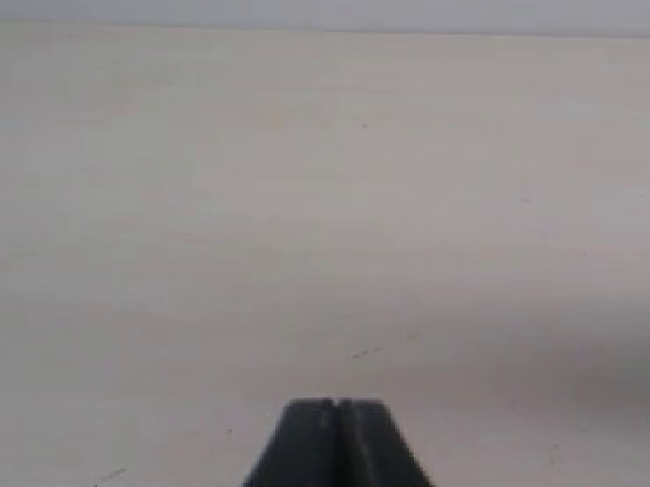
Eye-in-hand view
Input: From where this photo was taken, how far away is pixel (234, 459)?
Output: 33.4 centimetres.
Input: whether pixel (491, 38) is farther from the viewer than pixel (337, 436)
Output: Yep.
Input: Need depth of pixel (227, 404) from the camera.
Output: 35.7 centimetres.
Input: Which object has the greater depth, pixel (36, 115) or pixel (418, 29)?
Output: Pixel (418, 29).
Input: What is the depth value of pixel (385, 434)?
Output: 10.5 centimetres.
